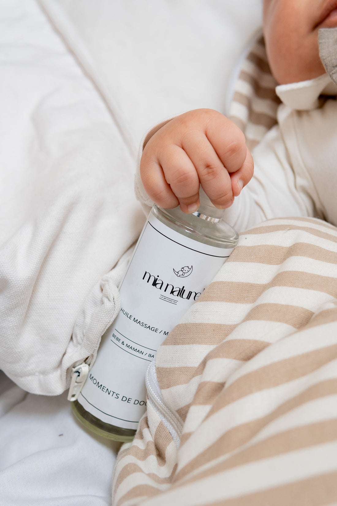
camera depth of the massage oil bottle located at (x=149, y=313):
9.8 in.
